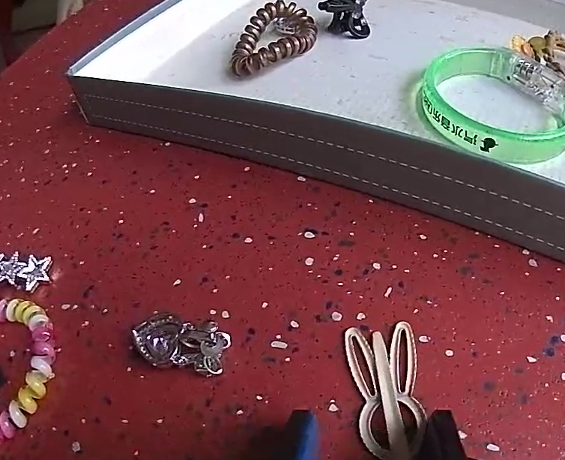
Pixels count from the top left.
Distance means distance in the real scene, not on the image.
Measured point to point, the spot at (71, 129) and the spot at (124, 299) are 14.0cm apart.
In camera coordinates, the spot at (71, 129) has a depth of 25.1cm.
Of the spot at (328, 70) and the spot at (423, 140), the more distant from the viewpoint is the spot at (328, 70).
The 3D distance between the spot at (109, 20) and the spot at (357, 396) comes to 39.0cm.
